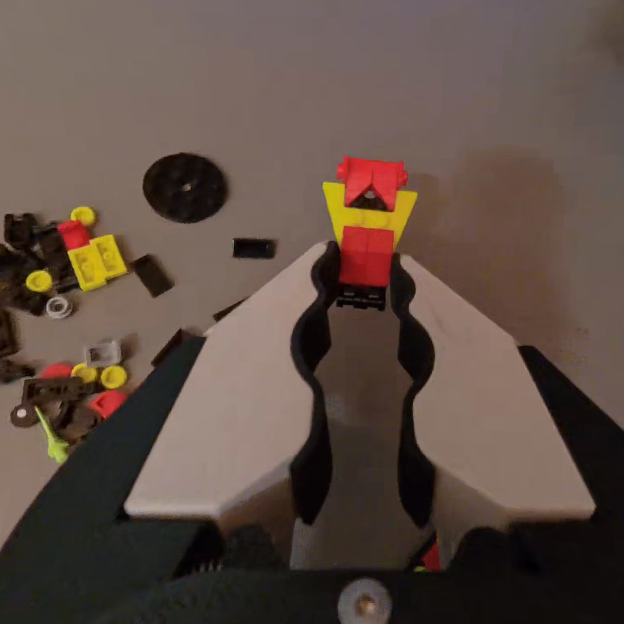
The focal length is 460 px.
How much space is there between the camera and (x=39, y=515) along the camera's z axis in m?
0.070

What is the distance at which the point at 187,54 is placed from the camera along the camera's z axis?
0.725ft

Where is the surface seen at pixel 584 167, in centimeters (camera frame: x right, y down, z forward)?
(15.2, -8.0, 22.9)

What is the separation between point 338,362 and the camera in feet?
0.601

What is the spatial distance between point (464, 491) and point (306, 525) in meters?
0.111

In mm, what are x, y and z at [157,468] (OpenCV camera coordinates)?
(-22, 24, 74)

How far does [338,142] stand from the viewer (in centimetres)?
21.6

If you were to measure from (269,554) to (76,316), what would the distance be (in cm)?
14.5

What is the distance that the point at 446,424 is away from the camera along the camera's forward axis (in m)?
0.075

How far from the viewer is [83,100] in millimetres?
207

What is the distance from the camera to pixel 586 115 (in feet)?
0.791

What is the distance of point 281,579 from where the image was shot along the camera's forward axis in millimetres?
54

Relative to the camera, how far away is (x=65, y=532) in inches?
2.65

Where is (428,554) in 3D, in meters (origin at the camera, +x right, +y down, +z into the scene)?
(0.043, 0.084, 0.157)
